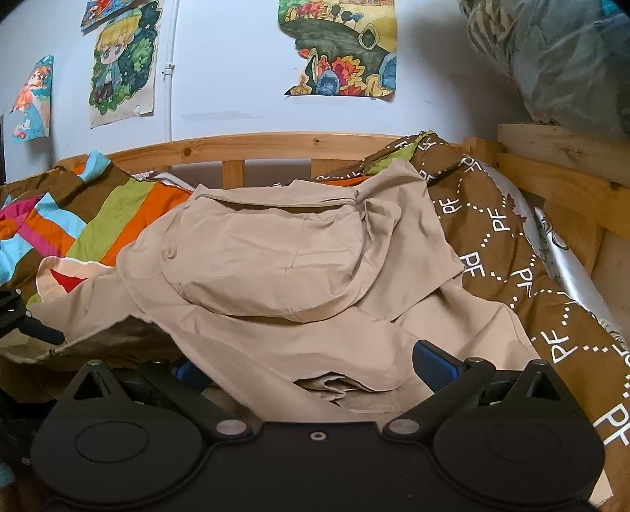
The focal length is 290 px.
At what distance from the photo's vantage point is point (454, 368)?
9.4 centimetres

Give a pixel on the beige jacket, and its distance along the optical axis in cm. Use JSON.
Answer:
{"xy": [284, 272], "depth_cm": 28.1}

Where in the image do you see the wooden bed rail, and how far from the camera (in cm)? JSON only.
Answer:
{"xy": [276, 144], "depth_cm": 54.0}

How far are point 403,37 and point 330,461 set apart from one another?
71.4 centimetres

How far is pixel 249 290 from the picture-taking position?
0.905ft

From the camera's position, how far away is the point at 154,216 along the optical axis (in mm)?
499

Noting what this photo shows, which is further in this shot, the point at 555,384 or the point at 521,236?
the point at 521,236

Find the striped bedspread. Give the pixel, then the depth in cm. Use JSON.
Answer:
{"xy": [99, 221], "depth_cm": 44.0}

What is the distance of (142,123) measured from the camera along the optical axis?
590mm

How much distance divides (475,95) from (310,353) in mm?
643

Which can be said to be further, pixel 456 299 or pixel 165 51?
pixel 165 51

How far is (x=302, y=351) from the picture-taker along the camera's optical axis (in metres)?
0.260

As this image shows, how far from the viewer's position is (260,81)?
545 mm

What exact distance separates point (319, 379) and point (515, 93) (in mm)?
587

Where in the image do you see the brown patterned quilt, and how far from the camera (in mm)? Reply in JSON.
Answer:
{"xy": [512, 252], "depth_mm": 279}

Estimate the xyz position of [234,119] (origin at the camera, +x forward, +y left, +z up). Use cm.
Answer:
(58.5, 19.2, 34.4)

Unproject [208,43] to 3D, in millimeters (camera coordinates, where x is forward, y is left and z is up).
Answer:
(502, 260, 537)

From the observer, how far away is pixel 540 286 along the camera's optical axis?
237 millimetres

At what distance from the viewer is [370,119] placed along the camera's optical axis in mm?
564

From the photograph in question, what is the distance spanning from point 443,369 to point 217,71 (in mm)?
721

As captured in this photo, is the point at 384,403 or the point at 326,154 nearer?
the point at 384,403
